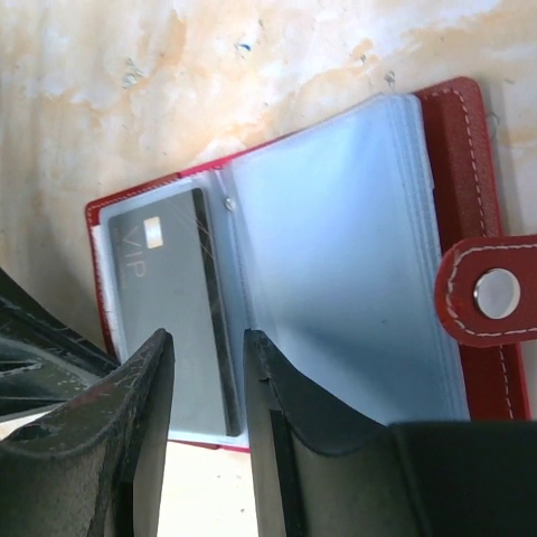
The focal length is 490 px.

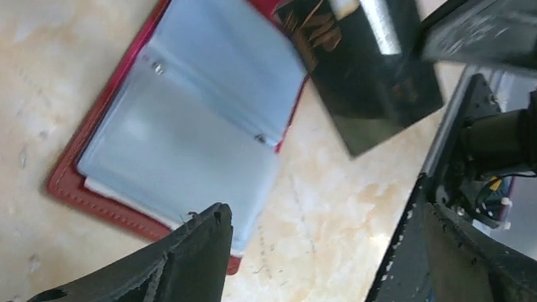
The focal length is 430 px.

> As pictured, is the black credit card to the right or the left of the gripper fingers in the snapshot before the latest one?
left
